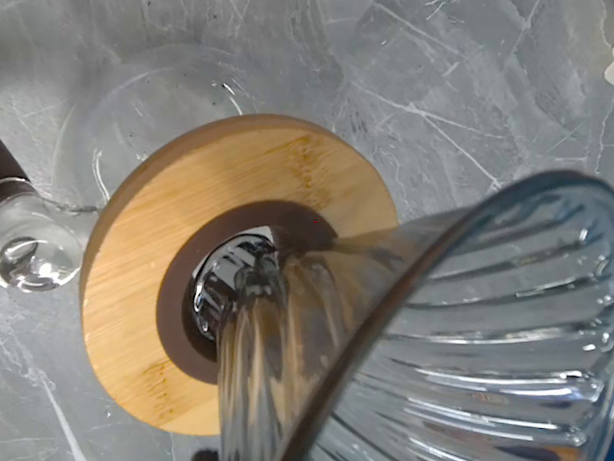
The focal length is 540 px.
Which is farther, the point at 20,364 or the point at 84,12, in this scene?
the point at 20,364

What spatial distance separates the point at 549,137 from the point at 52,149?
1.003ft

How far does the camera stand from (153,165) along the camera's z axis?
0.447ft

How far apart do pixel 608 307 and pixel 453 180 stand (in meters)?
0.22

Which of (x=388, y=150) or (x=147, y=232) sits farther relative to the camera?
(x=388, y=150)

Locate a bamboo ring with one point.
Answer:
[173,220]

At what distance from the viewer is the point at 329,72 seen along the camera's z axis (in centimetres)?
27.7

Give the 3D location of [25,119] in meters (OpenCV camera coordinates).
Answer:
(-0.125, -0.046, 0.224)

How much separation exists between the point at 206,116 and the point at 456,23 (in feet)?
0.48

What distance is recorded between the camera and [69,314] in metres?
0.28

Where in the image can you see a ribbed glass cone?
[465, 371]

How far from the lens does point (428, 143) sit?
0.33m

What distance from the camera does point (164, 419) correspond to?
0.556 feet

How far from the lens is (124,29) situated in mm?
225

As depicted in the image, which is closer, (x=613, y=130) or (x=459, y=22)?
(x=459, y=22)

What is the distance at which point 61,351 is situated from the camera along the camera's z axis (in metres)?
0.28

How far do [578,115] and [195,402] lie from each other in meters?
0.32

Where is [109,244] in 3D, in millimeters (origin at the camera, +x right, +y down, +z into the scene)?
(-51, 3, 136)

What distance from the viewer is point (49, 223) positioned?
0.478 feet
